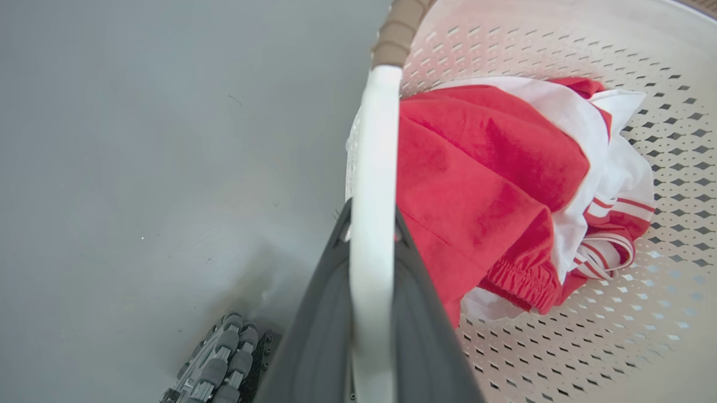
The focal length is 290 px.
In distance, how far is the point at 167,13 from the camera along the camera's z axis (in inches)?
12.15

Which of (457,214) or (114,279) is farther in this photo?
(114,279)

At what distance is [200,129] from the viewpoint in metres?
0.328

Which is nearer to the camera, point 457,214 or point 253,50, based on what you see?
point 457,214

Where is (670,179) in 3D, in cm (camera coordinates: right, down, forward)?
(24.3, -1.7, 21.0)

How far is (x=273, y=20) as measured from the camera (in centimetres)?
31.9

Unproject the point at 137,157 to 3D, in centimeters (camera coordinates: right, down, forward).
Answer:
(-24.8, -4.9, 31.8)

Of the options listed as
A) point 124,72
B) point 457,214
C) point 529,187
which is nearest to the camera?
point 457,214

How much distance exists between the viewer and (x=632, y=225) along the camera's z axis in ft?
0.720

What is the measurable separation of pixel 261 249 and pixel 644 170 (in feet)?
1.271

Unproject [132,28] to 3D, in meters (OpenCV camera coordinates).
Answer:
(-0.253, -0.194, 0.305)

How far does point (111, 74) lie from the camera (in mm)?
305

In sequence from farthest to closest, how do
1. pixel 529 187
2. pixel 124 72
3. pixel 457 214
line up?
pixel 124 72 > pixel 529 187 > pixel 457 214

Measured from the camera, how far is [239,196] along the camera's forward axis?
35.1 cm

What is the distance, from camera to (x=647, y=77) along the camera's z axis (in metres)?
0.186

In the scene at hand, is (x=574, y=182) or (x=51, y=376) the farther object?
(x=51, y=376)

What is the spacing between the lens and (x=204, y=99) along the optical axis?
12.75 inches

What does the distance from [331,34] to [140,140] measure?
9.85 inches

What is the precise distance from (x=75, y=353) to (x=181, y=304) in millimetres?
138

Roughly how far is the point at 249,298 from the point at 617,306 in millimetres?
374

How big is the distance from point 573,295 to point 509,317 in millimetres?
65

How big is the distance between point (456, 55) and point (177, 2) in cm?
33.1

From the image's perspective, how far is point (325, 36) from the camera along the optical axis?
0.333 meters
